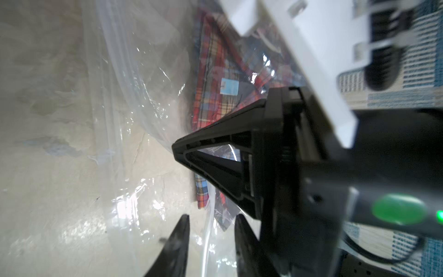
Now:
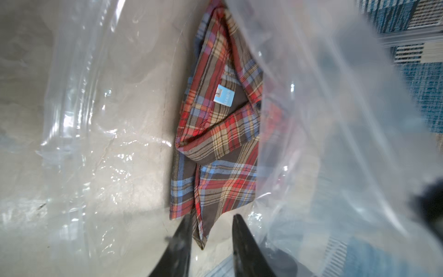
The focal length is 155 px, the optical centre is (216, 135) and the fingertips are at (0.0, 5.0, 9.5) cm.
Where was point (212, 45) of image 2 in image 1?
[208, 45]
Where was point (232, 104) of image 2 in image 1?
[238, 93]
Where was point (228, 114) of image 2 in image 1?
[237, 104]
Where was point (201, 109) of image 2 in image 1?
[209, 103]
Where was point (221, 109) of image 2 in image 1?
[228, 99]
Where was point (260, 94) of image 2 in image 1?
[264, 78]
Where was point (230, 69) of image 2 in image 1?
[231, 62]
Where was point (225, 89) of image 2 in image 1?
[228, 80]
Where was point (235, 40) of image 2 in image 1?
[228, 36]
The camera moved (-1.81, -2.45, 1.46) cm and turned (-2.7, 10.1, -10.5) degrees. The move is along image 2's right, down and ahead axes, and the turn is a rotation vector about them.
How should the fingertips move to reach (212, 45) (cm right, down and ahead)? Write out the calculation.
Same point in image 1: (208, 45)
Lens distortion: small, but non-square pixels can throw off triangulation
Depth ≈ 18.1 cm
Right of the camera ≈ -0.4 cm
Down from the camera ≈ -9.8 cm
Offset = (right, down, depth) - fingertips = (-0.4, -9.8, 18.1) - (0.0, 5.0, 9.5) = (-0.4, -14.8, 8.6) cm
Between the fingers? no
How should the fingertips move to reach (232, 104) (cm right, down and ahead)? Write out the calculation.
Same point in image 1: (238, 93)
Lens distortion: small, but non-square pixels can throw off triangulation
Depth ≈ 21.3 cm
Right of the camera ≈ 2.2 cm
Down from the camera ≈ -3.9 cm
Offset = (right, down, depth) - fingertips = (2.2, -3.9, 21.3) - (0.0, 5.0, 9.5) = (2.2, -8.9, 11.8) cm
Between the fingers? no
